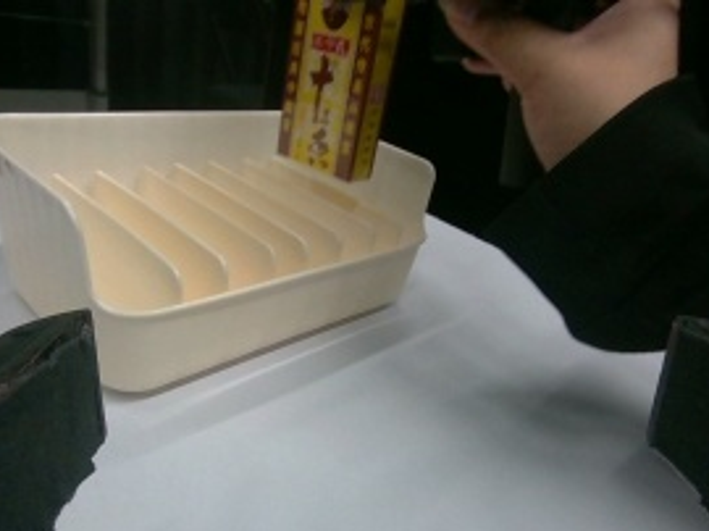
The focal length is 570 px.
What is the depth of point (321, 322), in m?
0.331
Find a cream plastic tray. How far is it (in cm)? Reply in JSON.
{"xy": [174, 230], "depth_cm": 27.9}
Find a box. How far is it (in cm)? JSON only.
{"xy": [345, 40], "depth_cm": 31.0}
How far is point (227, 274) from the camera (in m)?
0.262
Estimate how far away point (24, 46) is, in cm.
170.8
